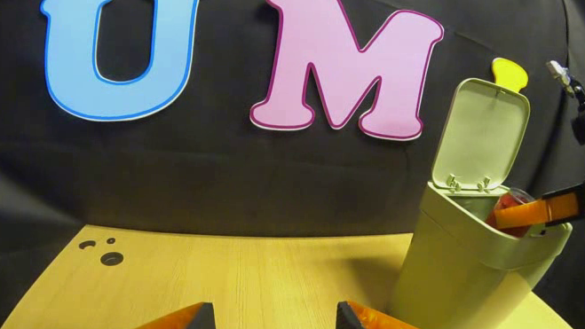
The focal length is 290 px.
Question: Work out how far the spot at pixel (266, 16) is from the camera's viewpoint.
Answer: The depth of the spot at pixel (266, 16) is 40.7 cm.

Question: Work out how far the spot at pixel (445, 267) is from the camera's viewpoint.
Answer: The depth of the spot at pixel (445, 267) is 32.2 cm.

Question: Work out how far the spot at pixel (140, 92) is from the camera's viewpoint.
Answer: The depth of the spot at pixel (140, 92) is 41.0 cm.

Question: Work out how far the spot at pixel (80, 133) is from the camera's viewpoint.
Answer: The depth of the spot at pixel (80, 133) is 41.7 cm.

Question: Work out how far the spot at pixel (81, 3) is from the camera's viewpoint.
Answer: The depth of the spot at pixel (81, 3) is 30.6 cm.

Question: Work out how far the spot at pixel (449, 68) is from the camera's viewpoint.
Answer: The depth of the spot at pixel (449, 68) is 51.9 cm.

